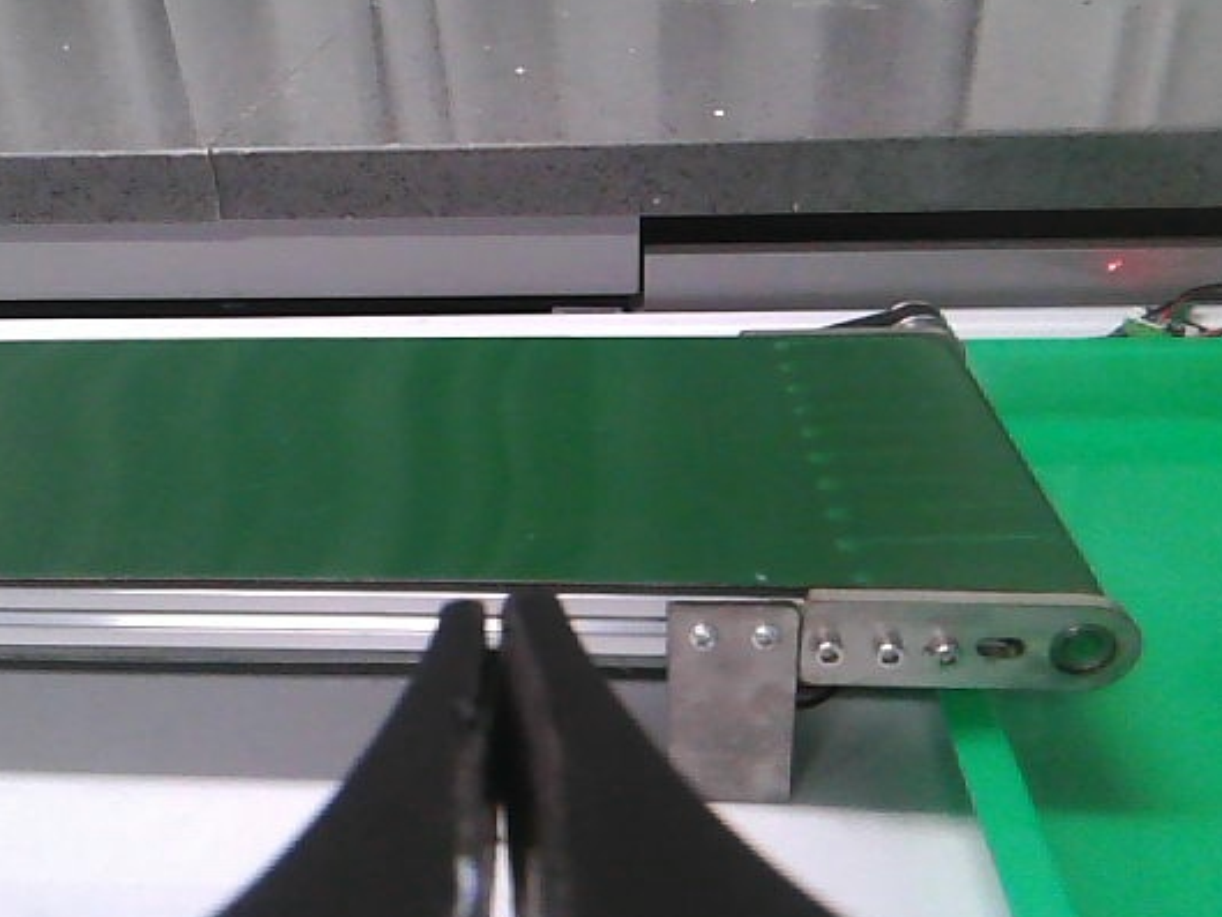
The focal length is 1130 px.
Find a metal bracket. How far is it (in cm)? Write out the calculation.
Location: (731, 650)
Opposite edges: (671, 701), (793, 701)
Apparent size = 793 − 671 = 122 px
True size ≈ 3.3 cm
Depth = focal length × true size / apparent size = 1130 × 3.3 / 122 = 30.6 cm
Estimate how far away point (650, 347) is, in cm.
42.4
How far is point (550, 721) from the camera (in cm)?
8.7
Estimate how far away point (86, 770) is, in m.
0.359
